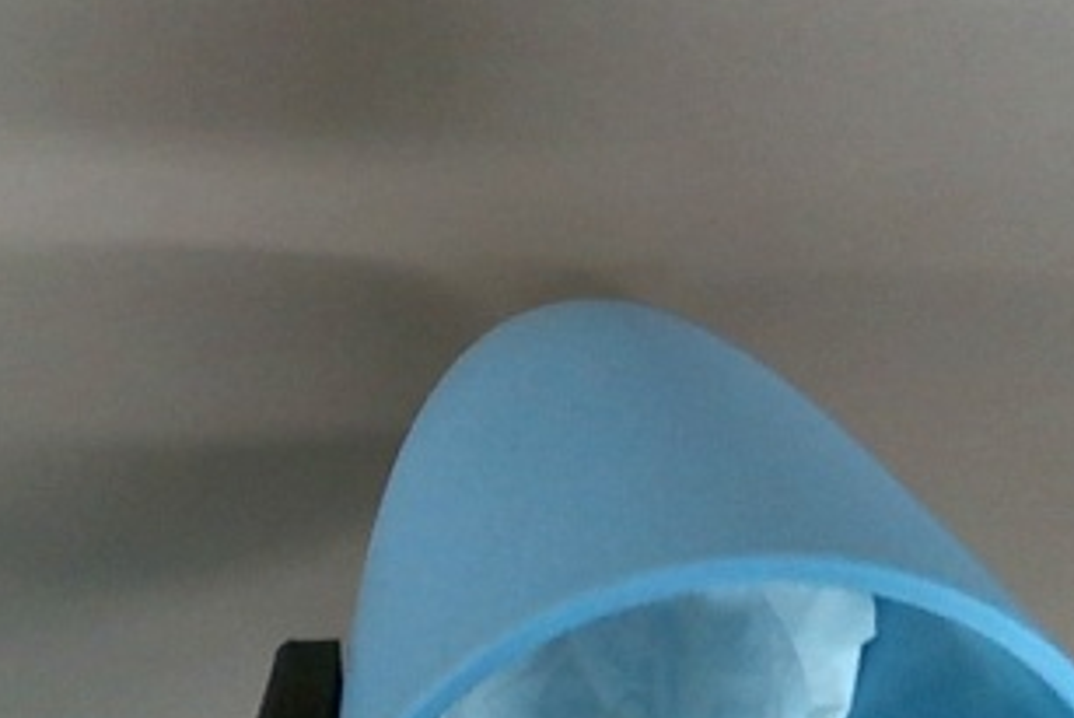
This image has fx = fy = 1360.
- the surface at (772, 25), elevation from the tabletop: 0.0 cm
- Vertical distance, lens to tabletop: 22.1 cm
